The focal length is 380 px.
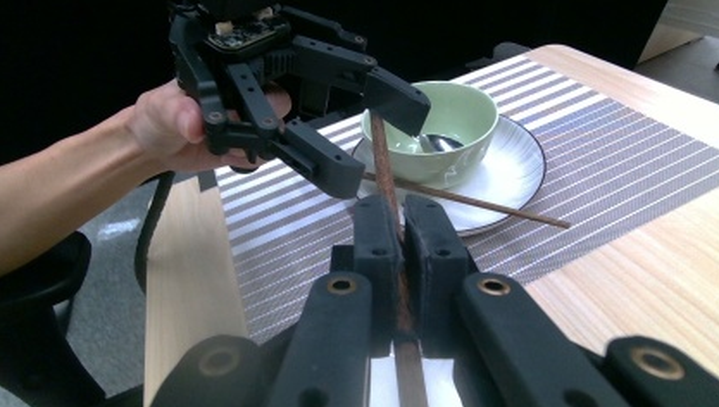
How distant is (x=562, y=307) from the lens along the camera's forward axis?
0.264 metres

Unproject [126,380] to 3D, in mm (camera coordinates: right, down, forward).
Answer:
(-627, 477, 1001)

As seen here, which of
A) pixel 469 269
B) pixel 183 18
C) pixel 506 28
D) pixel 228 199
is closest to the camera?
pixel 469 269

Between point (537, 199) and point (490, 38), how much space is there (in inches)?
57.86

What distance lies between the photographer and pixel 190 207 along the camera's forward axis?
415 mm

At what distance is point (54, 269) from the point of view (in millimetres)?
333

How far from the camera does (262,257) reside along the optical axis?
0.345 m

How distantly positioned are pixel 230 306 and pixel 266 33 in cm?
21.9

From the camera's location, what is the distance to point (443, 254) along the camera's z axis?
77 millimetres

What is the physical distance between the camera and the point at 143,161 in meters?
0.269

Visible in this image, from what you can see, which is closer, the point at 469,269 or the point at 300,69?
the point at 469,269

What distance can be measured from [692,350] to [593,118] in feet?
0.860

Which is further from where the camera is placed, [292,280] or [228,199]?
[228,199]

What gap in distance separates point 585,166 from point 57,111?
1211 millimetres

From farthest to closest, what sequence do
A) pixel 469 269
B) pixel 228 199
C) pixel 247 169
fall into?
pixel 228 199 → pixel 247 169 → pixel 469 269

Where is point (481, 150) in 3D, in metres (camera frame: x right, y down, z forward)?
(0.102, -0.044, 0.311)

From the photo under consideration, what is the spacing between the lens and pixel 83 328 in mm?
1136

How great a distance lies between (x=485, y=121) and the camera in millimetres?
341

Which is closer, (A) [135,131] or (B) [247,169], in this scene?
(A) [135,131]

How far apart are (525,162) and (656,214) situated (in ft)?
0.363

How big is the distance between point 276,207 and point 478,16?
4.683 ft

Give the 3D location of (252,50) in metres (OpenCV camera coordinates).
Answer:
(-0.055, -0.079, 0.193)

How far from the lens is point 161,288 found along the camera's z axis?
340mm
